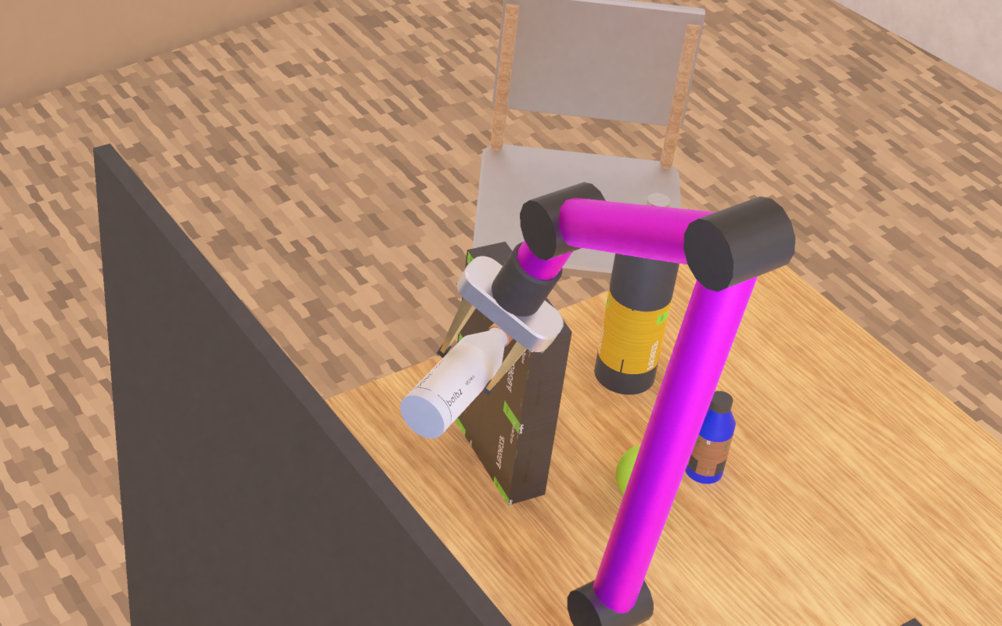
(1) If you stretched a string from the bottle near column 713, row 441 straight to the surface at column 286, row 275, how long would it be?
Solution: 6.5 ft
(2) What's the depth to the bottle near column 713, row 441?
Solution: 7.0 ft
(3) Is the distance from the camera to the surface at column 841, row 479 greater than the distance to the surface at column 962, row 207? Yes or no?
Solution: no
(4) How far does the surface at column 620, row 317 lie from the point of view of this shot?
Solution: 7.3 ft
